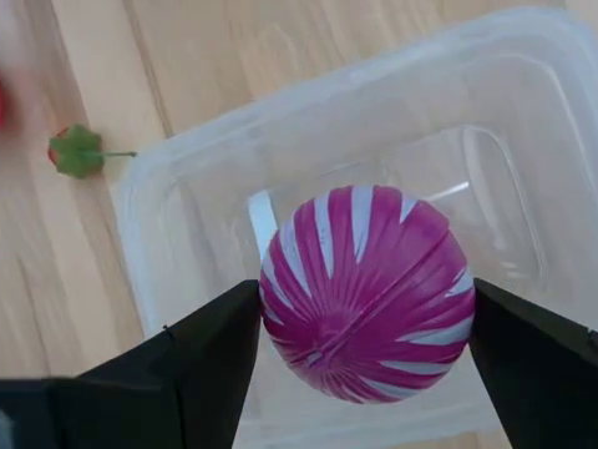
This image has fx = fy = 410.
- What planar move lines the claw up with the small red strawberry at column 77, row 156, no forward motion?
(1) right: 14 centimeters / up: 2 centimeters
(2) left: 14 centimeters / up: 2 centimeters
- (2)
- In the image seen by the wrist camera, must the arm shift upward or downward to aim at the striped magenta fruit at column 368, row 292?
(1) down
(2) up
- (2)
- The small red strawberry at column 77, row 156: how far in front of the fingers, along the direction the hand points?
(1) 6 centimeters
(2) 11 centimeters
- (2)
